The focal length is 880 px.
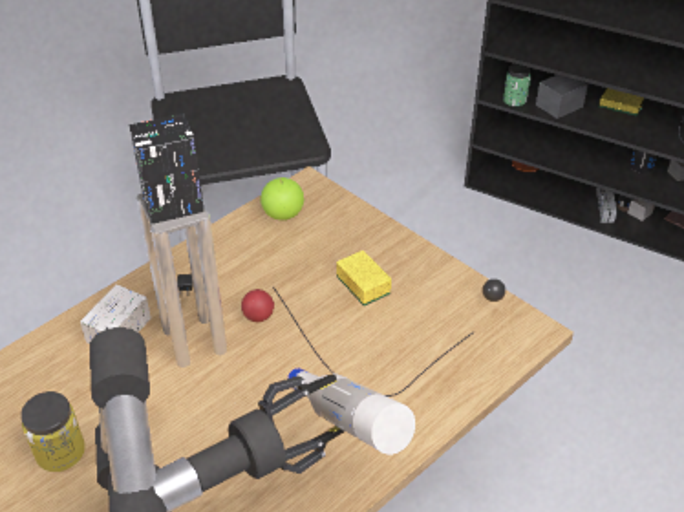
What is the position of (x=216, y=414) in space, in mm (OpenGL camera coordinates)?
(-197, -247, -1365)

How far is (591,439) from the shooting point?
2.20 metres

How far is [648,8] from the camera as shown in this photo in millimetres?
2397

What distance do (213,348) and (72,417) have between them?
0.28 m

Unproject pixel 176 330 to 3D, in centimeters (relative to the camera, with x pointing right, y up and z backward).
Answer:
(-26.1, -11.7, -136.9)

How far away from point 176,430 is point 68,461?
16.8 centimetres

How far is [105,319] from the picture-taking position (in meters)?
1.44

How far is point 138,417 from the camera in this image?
38.17 inches

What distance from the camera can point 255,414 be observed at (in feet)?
3.46

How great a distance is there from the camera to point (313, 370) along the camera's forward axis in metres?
1.43

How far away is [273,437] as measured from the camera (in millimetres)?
1035

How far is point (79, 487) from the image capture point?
1.26 m

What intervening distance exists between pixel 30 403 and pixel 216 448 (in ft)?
1.22

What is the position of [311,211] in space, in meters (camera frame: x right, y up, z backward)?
(-0.061, 0.087, -1.722)

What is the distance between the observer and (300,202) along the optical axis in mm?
1670
